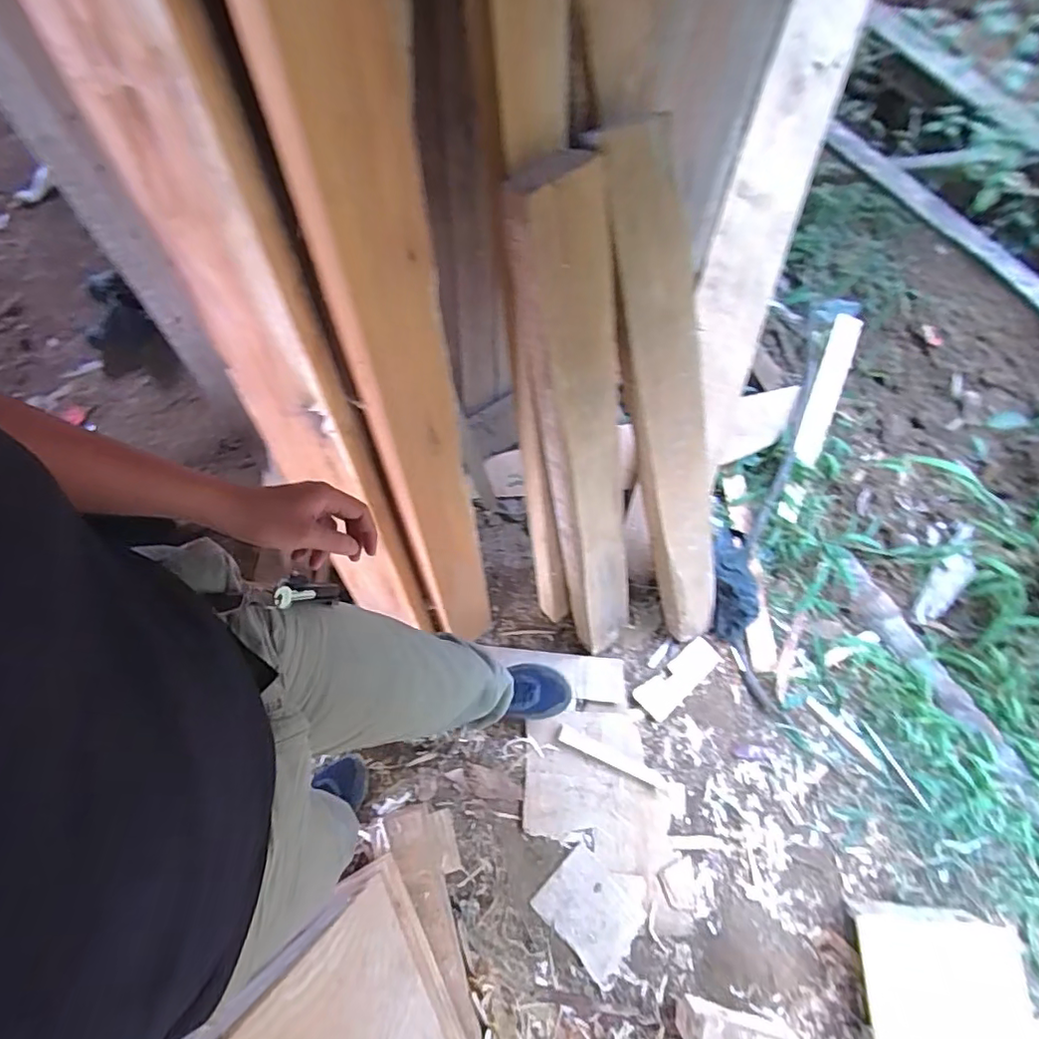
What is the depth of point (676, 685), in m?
1.355
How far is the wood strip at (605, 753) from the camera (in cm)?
127.9
